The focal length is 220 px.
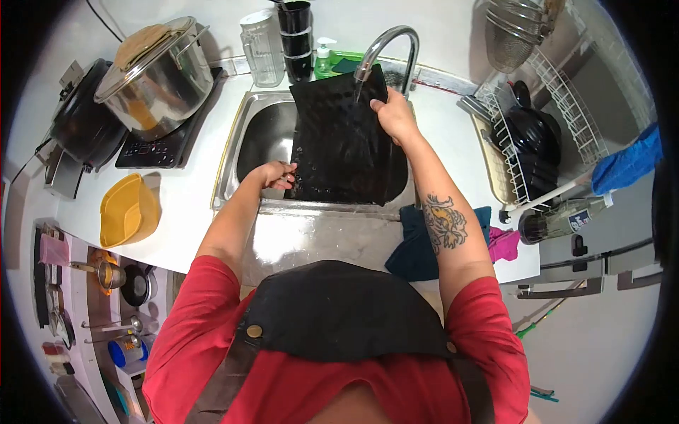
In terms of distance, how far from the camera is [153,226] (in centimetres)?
37.5

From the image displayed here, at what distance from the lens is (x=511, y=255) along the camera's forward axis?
401mm

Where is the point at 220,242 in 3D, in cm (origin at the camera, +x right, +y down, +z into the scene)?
(-17.7, 4.5, 29.8)

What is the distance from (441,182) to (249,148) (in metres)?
0.510

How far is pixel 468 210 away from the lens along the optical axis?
0.875ft

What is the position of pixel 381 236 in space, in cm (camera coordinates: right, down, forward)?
(8.8, 4.6, 42.2)

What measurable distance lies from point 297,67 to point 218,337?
592 millimetres

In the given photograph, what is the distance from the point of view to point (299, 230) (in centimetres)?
41.5

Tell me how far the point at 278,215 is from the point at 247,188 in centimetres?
8.1

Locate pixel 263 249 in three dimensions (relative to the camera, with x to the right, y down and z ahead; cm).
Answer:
(-14.2, 7.1, 40.2)

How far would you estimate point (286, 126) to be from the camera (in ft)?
2.025

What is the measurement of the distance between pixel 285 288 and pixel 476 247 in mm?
254

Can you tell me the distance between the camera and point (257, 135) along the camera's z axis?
56.2 cm

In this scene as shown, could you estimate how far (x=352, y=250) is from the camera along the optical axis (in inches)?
16.23

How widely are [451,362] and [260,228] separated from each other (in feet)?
1.268

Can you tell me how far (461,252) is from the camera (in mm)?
254

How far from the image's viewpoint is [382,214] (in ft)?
1.428
